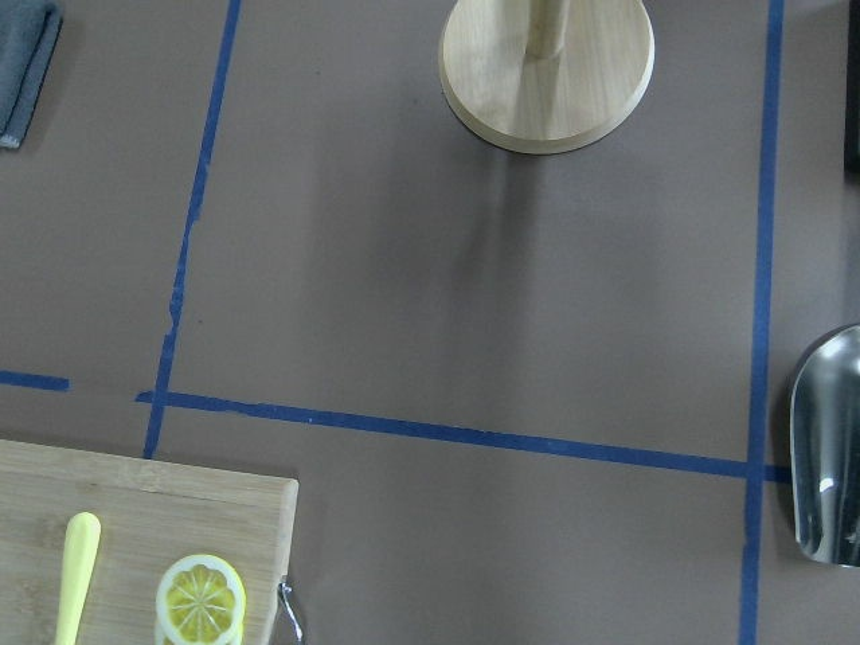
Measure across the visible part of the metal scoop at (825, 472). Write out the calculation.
Actual size ≈ 13.3 cm
Edge pixels: (825, 337), (825, 562)
Apparent size = 562 − 337 = 225 px
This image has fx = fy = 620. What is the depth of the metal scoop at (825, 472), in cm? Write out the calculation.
Distance = focal length × actual size ÷ apparent size = 620 × 13.3 ÷ 225 = 36.6 cm
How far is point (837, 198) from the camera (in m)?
0.410
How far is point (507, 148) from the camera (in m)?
0.441
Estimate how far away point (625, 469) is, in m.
0.398
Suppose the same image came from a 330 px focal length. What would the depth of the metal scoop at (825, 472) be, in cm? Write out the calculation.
Distance = focal length × actual size ÷ apparent size = 330 × 13.3 ÷ 225 = 19.5 cm
